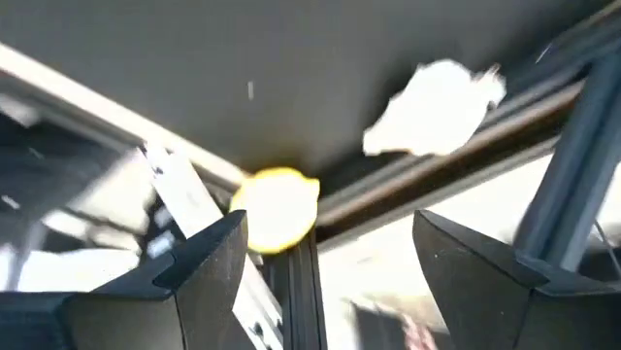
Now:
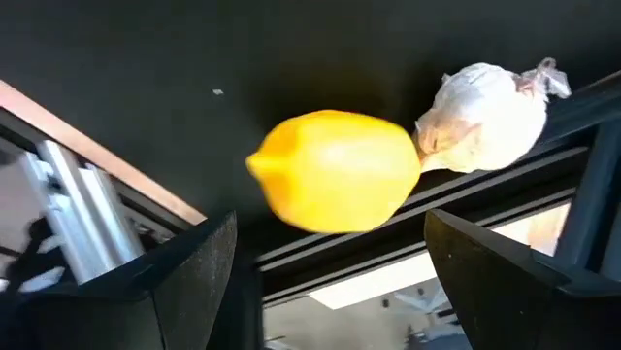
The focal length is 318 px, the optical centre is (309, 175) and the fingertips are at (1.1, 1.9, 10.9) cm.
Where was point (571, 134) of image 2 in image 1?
[560, 75]
